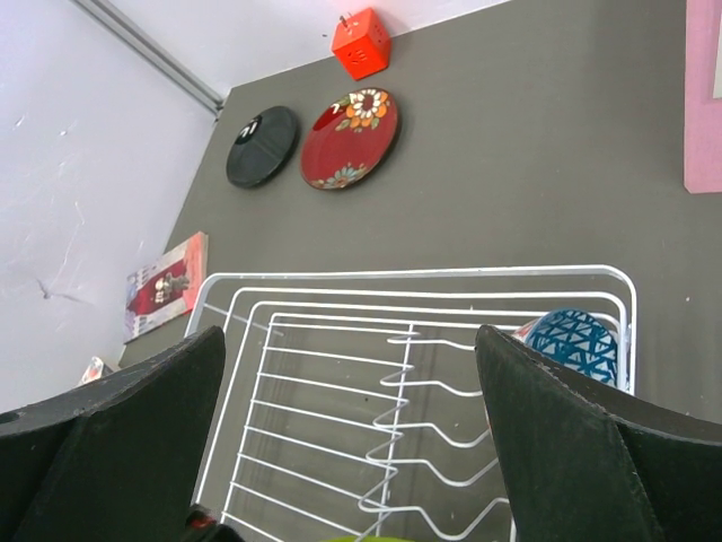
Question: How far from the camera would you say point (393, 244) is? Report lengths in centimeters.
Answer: roughly 50.1 cm

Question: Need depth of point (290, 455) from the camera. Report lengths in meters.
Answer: roughly 0.469 m

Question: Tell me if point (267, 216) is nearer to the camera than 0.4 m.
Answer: no

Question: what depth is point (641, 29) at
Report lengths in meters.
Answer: roughly 0.430 m

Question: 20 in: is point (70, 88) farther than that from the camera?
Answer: yes

